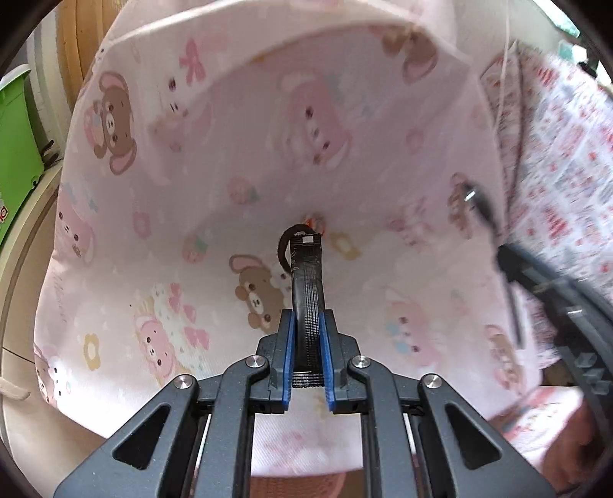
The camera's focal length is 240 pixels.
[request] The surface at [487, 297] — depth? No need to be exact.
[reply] About 21 centimeters.
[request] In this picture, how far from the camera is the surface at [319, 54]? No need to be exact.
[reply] I'd say 11 centimeters.
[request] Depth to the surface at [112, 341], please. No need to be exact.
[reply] Estimated at 14 centimeters.
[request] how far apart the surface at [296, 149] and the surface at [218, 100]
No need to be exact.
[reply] It's about 7 centimeters.
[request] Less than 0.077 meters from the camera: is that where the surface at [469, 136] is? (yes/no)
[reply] no
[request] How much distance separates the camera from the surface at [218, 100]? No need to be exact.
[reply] I'd estimate 13 centimeters.
